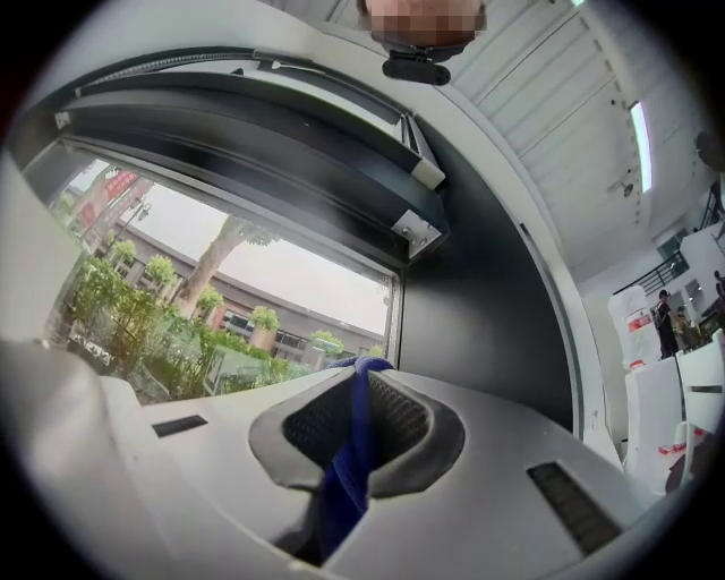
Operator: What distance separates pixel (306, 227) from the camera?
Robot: 15.4 cm.
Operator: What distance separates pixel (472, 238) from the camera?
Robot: 12.4 cm.
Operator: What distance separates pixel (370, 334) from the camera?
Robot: 17.0 cm.
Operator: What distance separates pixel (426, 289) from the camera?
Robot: 15.5 cm.
